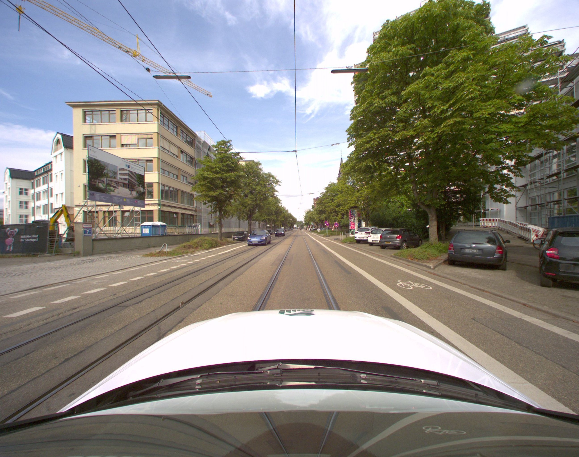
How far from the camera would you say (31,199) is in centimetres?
6619

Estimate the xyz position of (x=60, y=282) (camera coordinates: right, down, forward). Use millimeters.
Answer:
(-7584, 1781, 7061)

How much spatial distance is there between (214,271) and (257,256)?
4199 mm

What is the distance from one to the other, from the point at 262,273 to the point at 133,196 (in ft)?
52.2

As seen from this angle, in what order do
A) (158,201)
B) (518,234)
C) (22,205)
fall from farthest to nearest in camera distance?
1. (22,205)
2. (158,201)
3. (518,234)

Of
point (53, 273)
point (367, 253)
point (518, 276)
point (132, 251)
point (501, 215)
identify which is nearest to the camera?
point (518, 276)

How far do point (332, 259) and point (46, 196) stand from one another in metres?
86.2

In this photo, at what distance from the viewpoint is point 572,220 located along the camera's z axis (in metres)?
13.2

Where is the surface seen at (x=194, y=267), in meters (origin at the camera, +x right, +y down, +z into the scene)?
(-4.11, 1.67, 9.02)

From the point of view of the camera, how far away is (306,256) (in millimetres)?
11603

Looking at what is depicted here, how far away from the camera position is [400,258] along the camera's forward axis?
33.8 feet

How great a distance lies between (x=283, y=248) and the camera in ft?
53.9

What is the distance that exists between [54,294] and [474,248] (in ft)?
41.6

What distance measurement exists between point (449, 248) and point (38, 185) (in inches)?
3930

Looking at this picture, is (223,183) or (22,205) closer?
(223,183)

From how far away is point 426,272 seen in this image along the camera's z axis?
25.1 ft

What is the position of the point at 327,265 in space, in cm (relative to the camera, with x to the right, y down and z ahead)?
(136, 153, 871)

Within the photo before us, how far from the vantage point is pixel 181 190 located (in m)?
40.2

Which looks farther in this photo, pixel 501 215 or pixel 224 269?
pixel 501 215

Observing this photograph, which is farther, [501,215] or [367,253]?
[501,215]

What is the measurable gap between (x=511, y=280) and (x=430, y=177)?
7076 millimetres

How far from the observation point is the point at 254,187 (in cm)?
3419

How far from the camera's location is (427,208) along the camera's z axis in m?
13.0
